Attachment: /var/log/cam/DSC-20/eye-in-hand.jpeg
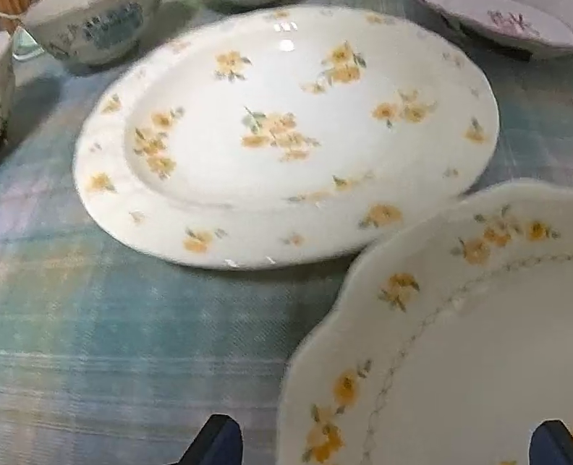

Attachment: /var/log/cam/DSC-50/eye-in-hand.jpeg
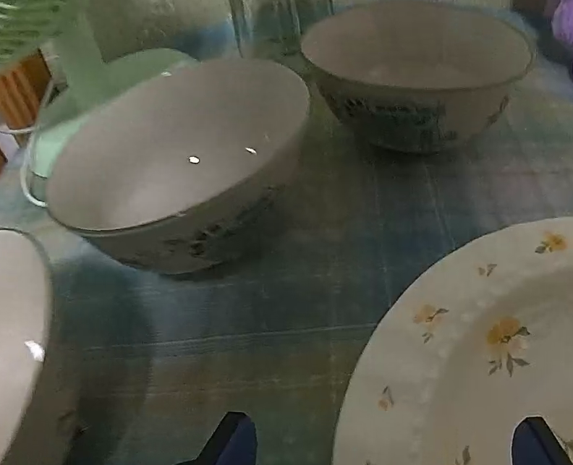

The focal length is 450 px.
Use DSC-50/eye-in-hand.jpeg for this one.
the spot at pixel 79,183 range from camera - 20 centimetres
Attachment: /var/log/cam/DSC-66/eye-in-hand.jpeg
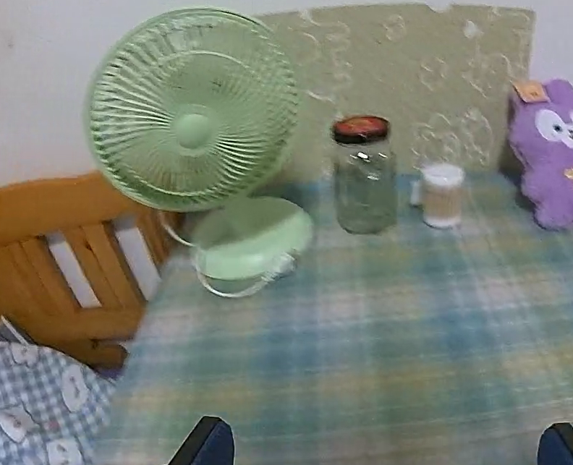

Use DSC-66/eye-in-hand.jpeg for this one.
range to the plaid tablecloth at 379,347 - 41 centimetres
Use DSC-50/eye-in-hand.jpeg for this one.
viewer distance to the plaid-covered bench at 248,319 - 20 centimetres
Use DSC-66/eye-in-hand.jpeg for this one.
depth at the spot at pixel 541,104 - 52 centimetres
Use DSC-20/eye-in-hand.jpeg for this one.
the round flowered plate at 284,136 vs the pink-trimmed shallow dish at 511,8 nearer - the round flowered plate
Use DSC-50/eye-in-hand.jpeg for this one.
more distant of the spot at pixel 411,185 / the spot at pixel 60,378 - the spot at pixel 411,185
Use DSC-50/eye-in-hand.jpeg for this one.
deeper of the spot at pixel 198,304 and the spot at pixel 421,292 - the spot at pixel 198,304
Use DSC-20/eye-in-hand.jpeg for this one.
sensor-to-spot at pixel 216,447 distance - 9 centimetres
